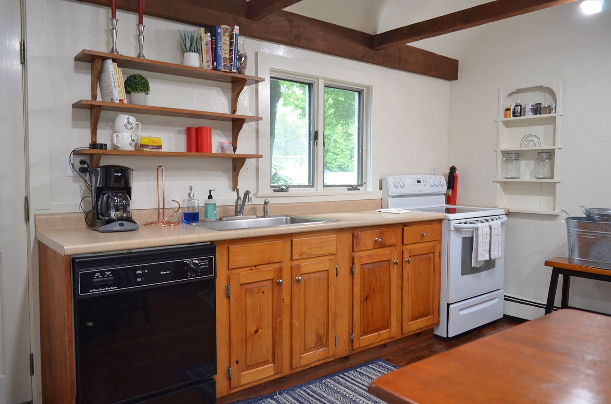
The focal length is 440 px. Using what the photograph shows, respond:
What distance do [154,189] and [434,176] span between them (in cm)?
249

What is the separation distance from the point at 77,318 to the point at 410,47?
334cm

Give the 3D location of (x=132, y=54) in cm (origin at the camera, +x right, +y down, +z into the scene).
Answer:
(-95, -81, 240)

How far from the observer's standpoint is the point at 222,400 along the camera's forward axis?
2.26 metres

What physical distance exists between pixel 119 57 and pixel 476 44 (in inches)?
126

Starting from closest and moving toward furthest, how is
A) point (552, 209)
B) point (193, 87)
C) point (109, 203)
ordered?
point (109, 203), point (193, 87), point (552, 209)

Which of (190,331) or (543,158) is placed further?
(543,158)

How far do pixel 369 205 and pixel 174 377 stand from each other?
213 cm

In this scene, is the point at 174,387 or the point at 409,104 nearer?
the point at 174,387

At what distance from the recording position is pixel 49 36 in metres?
2.16

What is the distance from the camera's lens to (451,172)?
4148 millimetres

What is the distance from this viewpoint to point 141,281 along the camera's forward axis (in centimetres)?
181

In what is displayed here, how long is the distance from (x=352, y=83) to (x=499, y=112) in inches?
54.8

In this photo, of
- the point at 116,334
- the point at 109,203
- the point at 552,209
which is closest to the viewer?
the point at 116,334

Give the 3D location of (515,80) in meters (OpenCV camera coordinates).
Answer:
(1.80, -1.04, 3.75)

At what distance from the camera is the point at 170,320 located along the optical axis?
1.91 meters

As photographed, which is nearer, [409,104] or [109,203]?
[109,203]

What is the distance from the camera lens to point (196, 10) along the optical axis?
256 centimetres

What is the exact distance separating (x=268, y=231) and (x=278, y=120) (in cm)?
118

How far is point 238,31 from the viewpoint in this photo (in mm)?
2516

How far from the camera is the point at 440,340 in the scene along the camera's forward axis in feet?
10.6

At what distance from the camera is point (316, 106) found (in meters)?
3.31

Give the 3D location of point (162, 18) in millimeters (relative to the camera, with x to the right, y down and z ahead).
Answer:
(-810, -1041, 2479)
